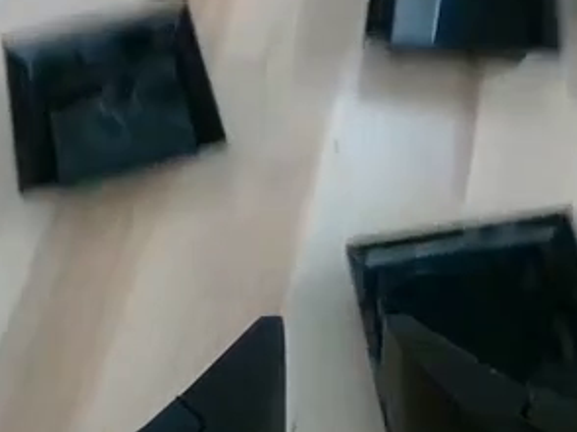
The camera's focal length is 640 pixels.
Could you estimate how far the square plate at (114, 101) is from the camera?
208 mm.

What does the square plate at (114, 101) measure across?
61 mm.

